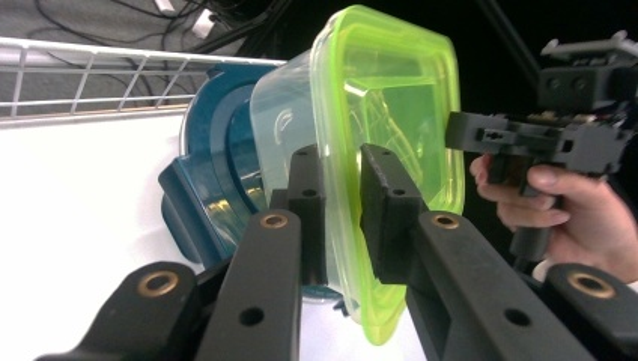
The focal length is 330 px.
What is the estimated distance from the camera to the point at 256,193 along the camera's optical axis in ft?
0.524

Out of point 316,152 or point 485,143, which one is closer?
point 316,152

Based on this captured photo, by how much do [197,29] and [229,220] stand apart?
6.220 ft

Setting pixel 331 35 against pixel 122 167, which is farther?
pixel 122 167

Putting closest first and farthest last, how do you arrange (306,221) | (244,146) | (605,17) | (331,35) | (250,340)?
(250,340) < (306,221) < (331,35) < (244,146) < (605,17)

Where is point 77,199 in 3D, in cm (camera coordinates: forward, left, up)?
(16.5, 12.3, -0.9)

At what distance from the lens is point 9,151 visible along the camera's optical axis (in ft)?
0.515

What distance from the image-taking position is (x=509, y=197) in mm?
258

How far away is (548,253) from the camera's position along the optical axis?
10.92 inches

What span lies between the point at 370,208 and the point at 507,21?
1.459m

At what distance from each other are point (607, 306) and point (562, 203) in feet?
0.782

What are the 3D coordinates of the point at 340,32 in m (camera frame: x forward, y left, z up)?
(0.114, -0.008, 0.052)

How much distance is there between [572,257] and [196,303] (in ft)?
1.034

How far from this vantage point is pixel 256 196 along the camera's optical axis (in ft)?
0.520

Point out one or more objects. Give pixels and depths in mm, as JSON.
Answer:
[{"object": "blue-lidded tub", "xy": [214, 187], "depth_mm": 144}]

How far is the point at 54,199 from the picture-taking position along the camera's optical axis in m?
0.158

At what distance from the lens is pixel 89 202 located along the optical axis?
168 mm

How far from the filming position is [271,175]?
15.2 centimetres
